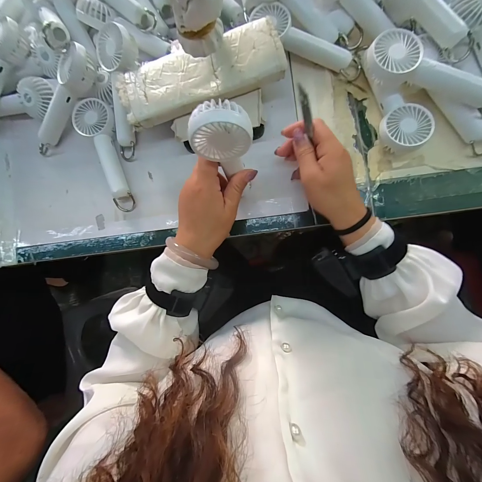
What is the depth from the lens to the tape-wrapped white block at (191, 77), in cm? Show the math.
Opposite edges: (123, 106), (282, 44)
Physical span across the line of sight ≈ 22.5 cm
Span in pixels = √((282 - 123)² + (106 - 44)²) = 171 px
Focal length ≈ 240 px
Distance = focal length × physical span / span in pixels = 240 × 22.5 / 171 = 31.6 cm
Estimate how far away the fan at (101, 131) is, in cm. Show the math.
Opposite edges: (92, 97), (120, 210)
Physical span across the line of sight ≈ 17.0 cm
Span in pixels = √((120 - 92)² + (210 - 97)²) = 116 px
Distance = focal length × physical span / span in pixels = 240 × 17.0 / 116 = 35.2 cm
